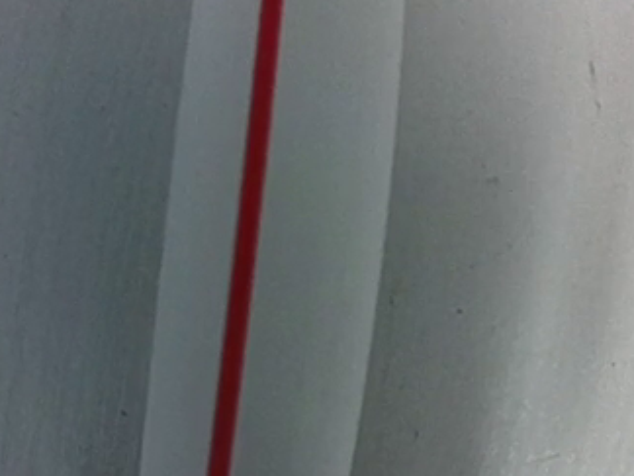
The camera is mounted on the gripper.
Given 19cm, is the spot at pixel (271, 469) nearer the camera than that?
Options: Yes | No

Yes

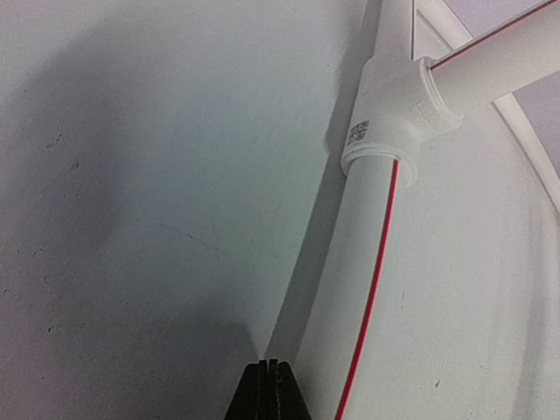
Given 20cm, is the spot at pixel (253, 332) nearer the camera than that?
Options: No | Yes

Yes

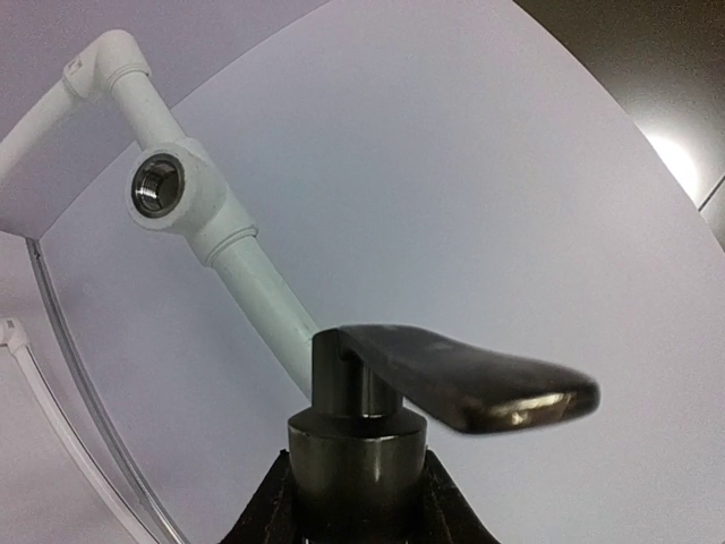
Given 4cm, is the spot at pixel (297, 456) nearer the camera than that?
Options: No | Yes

No

